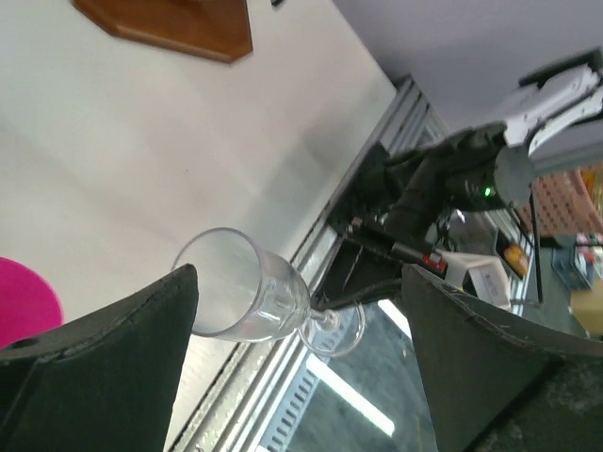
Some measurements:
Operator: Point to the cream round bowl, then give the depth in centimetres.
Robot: Not in the image.
Operator: Please give distance of the spot at <221, 387> from the spot at <344, 221>.
Robot: 28.9 centimeters.
Operator: Find the bowl. Give the pixel, then the depth in centimetres.
Robot: <23, 303>, 20.7 centimeters
Operator: How far from the spot at <258, 119> is the spot at <508, 392>?
Robot: 49.0 centimeters.
